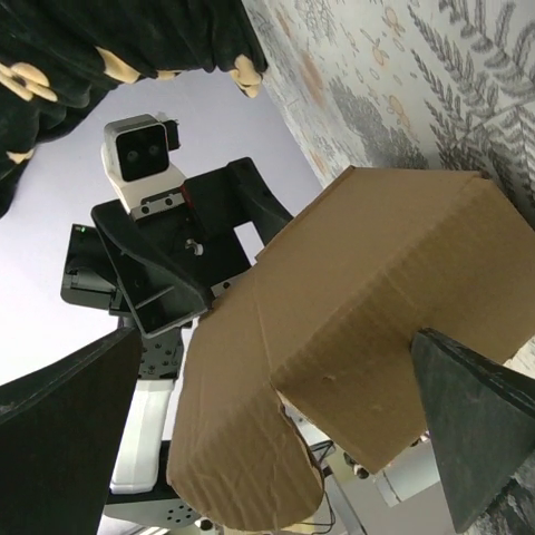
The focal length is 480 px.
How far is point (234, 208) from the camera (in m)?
0.393
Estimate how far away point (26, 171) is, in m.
0.768
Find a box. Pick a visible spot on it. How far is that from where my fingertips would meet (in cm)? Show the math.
Where the fingertips would meet: at (276, 332), depth ≈ 14.9 cm
Box: at (410, 253), depth ≈ 14.5 cm
Ahead = object depth - fingertip depth = 14.5 - 14.9 = -0.4 cm
Right of the fingertips ≈ 4.0 cm
Down from the fingertips ≈ -2.4 cm
Distance = √(ahead² + right² + down²) = √((-0.4)² + 4.0² + (-2.4)²) = 4.7 cm
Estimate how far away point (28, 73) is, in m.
0.527
